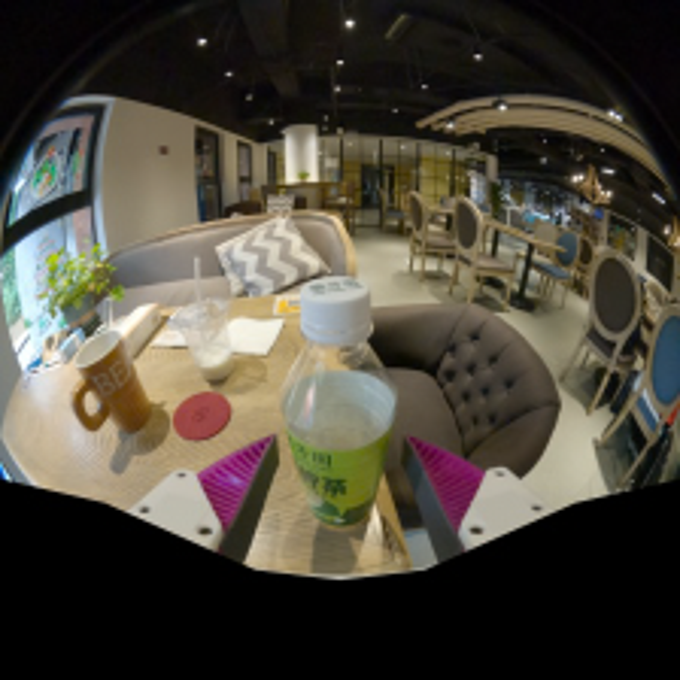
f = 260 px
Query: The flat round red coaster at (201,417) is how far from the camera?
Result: The flat round red coaster at (201,417) sits about 0.314 m away.
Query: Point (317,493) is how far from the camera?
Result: Point (317,493) sits about 0.142 m away.
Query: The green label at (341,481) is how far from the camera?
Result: The green label at (341,481) sits about 0.127 m away.
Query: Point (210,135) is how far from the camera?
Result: Point (210,135) sits about 2.990 m away.
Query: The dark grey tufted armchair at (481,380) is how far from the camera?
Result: The dark grey tufted armchair at (481,380) sits about 0.600 m away.
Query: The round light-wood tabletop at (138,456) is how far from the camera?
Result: The round light-wood tabletop at (138,456) sits about 0.240 m away.
